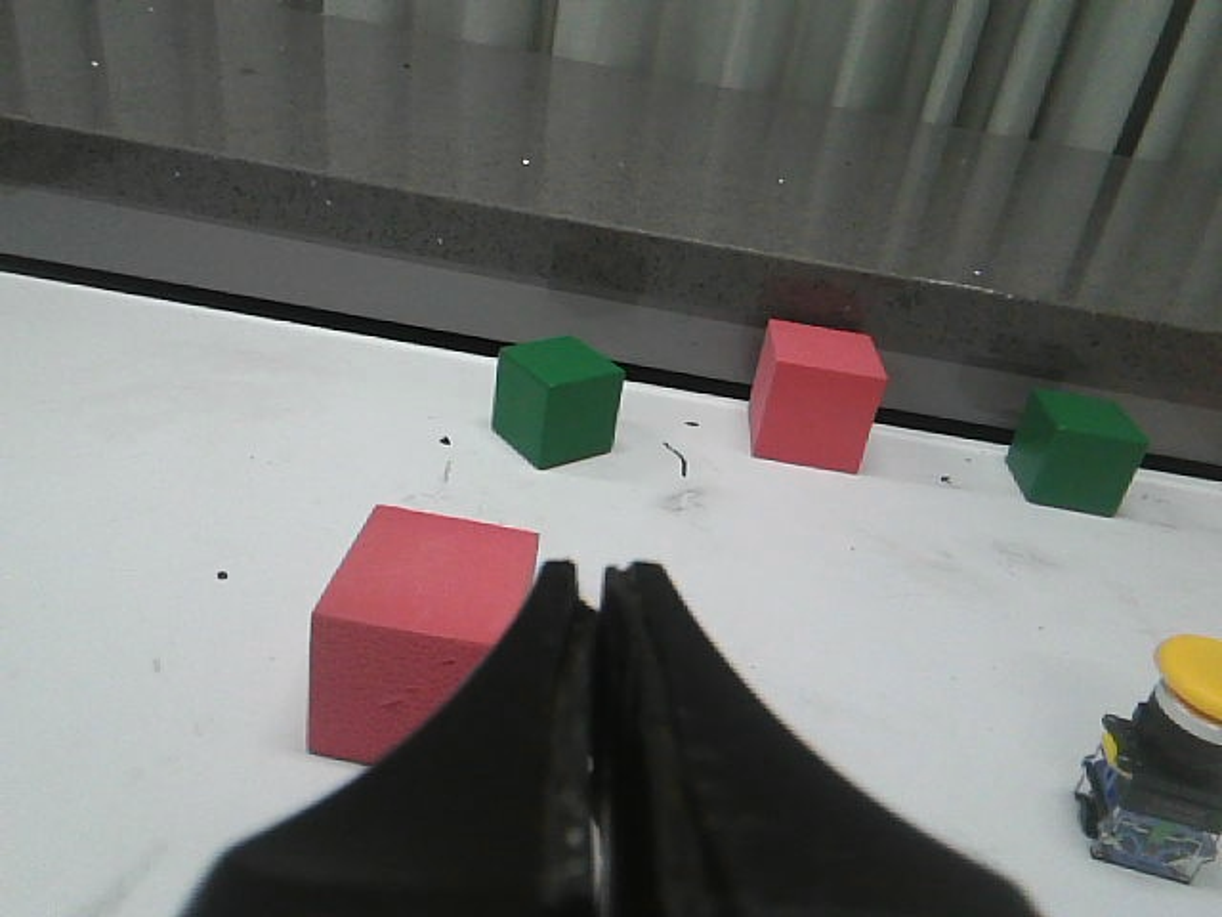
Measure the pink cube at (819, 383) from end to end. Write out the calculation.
Physical size ≈ 7.9 cm
Endpoints: (806, 465), (828, 330)
Apparent size = √((828 − 806)² + (465 − 330)²) = 137 px
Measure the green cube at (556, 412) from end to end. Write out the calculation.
Physical size ≈ 6.8 cm
Endpoints: (552, 464), (563, 337)
Apparent size = √((563 − 552)² + (464 − 337)²) = 127 px
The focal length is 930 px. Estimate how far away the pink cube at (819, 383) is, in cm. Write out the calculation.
Distance from the camera = focal length × physical size / apparent size = 930 × 7.9 / 137 = 53.6 cm
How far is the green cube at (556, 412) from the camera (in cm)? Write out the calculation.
Distance from the camera = focal length × physical size / apparent size = 930 × 6.8 / 127 = 49.8 cm
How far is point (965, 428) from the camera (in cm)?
58.4
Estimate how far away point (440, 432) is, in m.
0.494
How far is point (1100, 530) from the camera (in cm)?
50.8
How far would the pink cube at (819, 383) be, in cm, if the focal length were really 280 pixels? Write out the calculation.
Distance from the camera = focal length × physical size / apparent size = 280 × 7.9 / 137 = 16.1 cm
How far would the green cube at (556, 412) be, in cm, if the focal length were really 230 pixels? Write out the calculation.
Distance from the camera = focal length × physical size / apparent size = 230 × 6.8 / 127 = 12.3 cm
